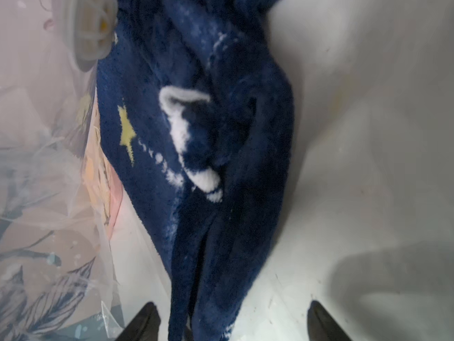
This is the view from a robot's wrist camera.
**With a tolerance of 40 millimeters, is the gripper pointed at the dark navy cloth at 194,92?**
No

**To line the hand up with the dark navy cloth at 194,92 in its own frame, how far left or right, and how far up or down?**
Left by 0.016 meters, then up by 0.074 meters.

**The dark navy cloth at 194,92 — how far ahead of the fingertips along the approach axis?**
0.045 meters.

